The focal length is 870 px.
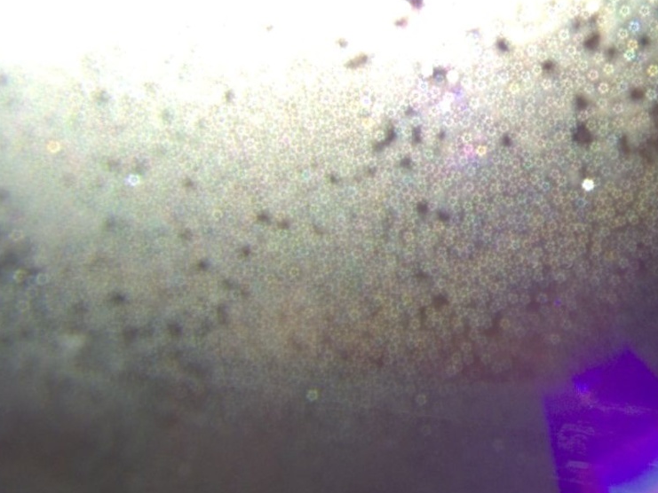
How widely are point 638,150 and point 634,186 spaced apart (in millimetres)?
460

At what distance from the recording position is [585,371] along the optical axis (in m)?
10.3

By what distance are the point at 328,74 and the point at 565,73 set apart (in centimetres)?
501

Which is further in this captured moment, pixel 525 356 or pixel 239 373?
pixel 239 373

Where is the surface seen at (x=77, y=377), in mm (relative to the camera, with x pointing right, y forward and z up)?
(-2700, 10539, -1390)

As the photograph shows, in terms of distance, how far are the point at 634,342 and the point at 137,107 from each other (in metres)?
18.2

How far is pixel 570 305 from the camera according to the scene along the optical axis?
848cm

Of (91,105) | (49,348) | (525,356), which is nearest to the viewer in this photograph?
(525,356)

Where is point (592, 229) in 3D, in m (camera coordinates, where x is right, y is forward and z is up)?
(2.74, 8.79, 0.17)

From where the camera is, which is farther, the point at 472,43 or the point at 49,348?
the point at 472,43

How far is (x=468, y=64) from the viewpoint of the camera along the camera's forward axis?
53.5ft

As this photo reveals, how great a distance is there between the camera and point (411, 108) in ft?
66.4

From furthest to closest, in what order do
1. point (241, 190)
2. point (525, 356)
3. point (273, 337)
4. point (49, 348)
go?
1. point (241, 190)
2. point (49, 348)
3. point (273, 337)
4. point (525, 356)

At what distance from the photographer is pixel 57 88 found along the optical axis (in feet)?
74.8

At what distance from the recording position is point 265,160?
97.7 ft

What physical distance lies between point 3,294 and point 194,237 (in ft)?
59.4

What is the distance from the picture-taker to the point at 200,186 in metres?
34.6

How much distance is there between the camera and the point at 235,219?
108 ft

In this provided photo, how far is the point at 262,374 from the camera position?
10.3 meters

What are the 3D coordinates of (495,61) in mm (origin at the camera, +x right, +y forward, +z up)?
(3078, 15910, 3316)

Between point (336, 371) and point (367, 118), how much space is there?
9.66 metres

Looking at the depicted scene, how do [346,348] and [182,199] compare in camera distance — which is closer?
[346,348]

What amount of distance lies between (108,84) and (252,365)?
12.3 metres
